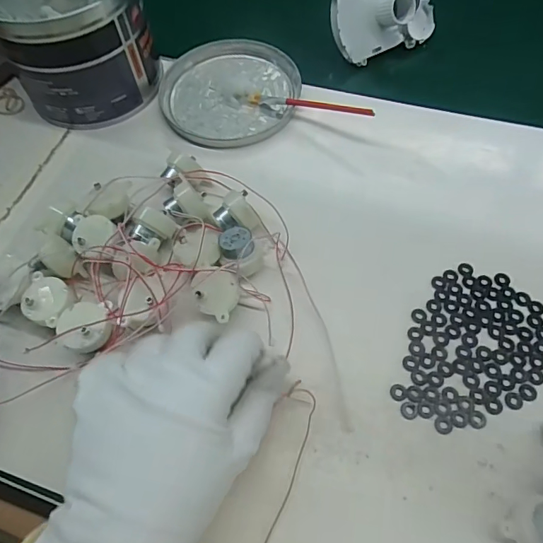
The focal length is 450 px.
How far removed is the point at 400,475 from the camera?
26.3 centimetres

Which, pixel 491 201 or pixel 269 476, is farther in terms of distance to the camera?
pixel 491 201

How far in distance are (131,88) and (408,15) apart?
0.863 ft

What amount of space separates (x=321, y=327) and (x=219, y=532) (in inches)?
5.41

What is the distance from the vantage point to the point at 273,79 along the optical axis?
430 mm

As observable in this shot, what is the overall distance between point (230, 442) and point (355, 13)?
0.390 m

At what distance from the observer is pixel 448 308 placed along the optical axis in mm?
312

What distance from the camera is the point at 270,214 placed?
13.64 inches

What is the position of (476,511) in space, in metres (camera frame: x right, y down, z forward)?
(0.115, 0.135, 0.251)

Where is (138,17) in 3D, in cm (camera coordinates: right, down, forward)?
(-11.1, -21.2, 37.3)

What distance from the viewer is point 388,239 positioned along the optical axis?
34.7 centimetres

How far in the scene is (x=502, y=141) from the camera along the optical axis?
376 millimetres

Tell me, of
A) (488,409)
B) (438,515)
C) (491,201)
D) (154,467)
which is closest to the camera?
(154,467)

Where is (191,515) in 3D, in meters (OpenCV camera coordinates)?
(-0.038, 0.117, 0.214)

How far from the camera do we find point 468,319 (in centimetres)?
30.6

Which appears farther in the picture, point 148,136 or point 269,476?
point 148,136

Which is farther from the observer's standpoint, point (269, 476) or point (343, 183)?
point (343, 183)

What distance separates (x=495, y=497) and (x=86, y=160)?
382 millimetres

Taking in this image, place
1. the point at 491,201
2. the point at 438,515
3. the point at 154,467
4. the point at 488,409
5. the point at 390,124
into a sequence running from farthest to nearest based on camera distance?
the point at 390,124 → the point at 491,201 → the point at 488,409 → the point at 438,515 → the point at 154,467

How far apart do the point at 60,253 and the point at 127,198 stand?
0.209 feet

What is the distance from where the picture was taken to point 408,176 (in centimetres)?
37.4

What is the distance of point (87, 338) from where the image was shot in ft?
0.942

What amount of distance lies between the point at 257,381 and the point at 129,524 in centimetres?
9.4
